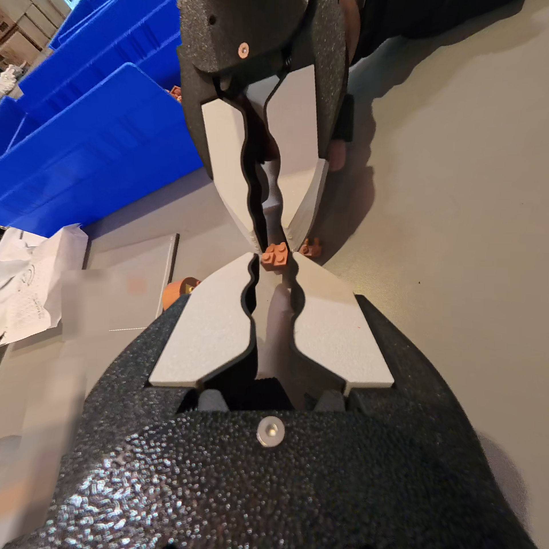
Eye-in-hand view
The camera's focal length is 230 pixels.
How far is point (226,30) from me, looking through this camera, in centimeters? Just the number.
11.3

Find the depth of point (537,147). Measure in centimeters. Just the number.
13.7

Who is nearer to the camera, point (47,322) or point (209,43)?
point (209,43)

How much distance separates the camera from point (486,40), in centimeters? Just the number.
17.7

